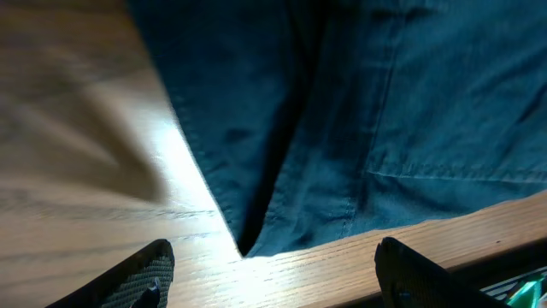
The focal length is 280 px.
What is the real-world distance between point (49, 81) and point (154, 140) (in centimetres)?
3.1

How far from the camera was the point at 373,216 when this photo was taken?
0.463ft

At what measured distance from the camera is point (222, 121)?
0.094 m

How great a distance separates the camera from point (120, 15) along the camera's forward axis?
0.069 meters

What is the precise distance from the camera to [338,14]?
84mm

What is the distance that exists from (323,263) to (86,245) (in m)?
0.123

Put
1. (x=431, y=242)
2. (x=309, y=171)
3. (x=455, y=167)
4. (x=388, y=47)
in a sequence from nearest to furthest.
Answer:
(x=388, y=47), (x=309, y=171), (x=455, y=167), (x=431, y=242)

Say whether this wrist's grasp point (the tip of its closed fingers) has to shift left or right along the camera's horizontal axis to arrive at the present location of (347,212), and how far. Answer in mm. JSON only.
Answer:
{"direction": "right", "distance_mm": 36}

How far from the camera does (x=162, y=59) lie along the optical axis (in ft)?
0.255

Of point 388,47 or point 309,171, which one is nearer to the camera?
point 388,47

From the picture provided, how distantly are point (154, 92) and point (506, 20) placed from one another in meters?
0.126

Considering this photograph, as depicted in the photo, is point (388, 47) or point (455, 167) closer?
point (388, 47)

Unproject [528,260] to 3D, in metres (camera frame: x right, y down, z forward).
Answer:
(0.236, 0.099, 0.257)

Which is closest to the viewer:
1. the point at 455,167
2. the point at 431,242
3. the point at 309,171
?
the point at 309,171

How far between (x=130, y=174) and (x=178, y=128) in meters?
0.024

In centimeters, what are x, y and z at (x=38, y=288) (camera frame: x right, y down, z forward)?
(-9.7, 5.5, 11.3)

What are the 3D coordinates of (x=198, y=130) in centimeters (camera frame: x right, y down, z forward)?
(-2.6, -0.8, 9.4)

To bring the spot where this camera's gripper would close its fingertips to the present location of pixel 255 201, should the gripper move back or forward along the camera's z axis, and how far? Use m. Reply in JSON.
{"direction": "forward", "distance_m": 0.024}

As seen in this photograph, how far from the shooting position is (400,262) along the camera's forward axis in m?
0.080

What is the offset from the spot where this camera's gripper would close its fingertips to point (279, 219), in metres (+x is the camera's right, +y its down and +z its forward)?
(0.003, -0.004, 0.030)

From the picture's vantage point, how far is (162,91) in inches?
3.26

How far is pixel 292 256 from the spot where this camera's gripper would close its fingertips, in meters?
0.063

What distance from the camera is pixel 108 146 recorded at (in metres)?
0.088

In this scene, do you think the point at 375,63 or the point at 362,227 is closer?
the point at 375,63

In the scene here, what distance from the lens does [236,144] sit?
0.332ft

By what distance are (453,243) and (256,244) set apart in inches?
6.56

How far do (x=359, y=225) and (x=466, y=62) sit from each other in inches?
3.42
